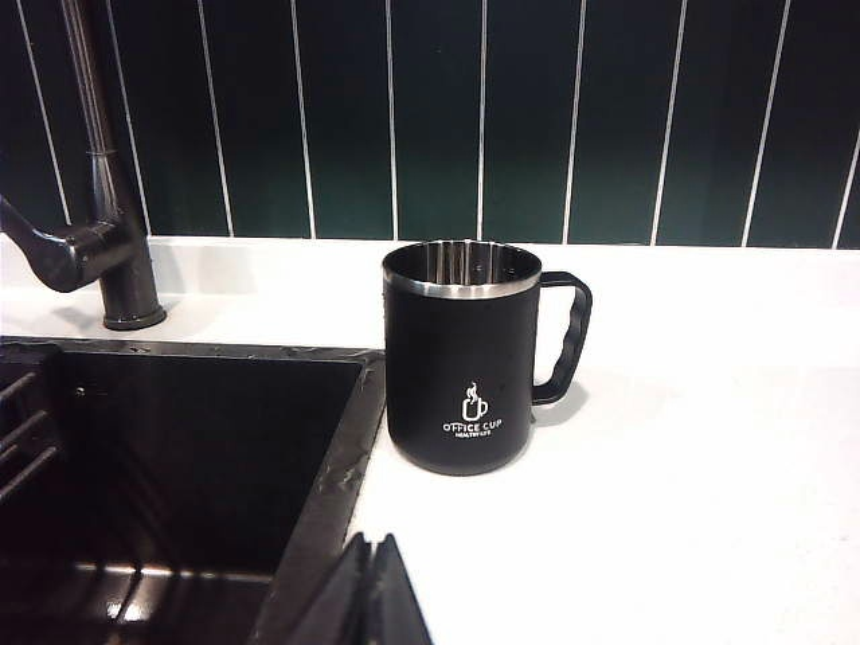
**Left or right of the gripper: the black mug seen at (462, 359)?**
Right

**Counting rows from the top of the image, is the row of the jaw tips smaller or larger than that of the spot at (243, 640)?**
Smaller

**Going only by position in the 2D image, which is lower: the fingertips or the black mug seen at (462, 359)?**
The fingertips

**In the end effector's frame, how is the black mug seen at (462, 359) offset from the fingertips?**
1.7 centimetres to the right; 9.1 centimetres down; 18.3 centimetres forward

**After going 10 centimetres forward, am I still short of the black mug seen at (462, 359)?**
Yes

